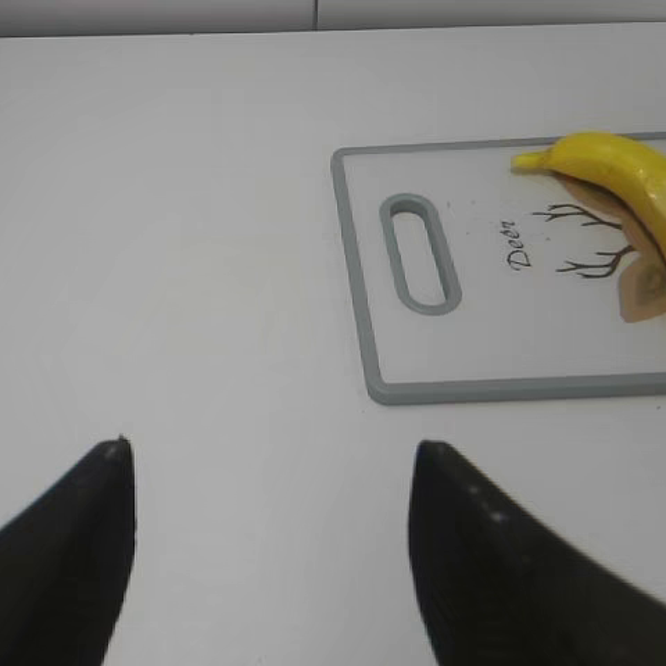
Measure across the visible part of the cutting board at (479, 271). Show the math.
Actual size ≈ 20.0 cm
Endpoints: (349, 277), (664, 263)
Size in the image = sqrt((664 - 349)^2 + (277 - 263)^2) = 315 px
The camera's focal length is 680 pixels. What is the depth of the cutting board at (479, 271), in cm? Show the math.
Depth = focal length * actual size / size in the image = 680 * 20.0 / 315 = 43.2 cm
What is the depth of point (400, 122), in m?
0.55
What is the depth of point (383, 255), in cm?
45.4
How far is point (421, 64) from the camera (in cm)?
60.6
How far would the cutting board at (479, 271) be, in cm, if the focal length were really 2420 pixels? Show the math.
Depth = focal length * actual size / size in the image = 2420 * 20.0 / 315 = 153.7 cm
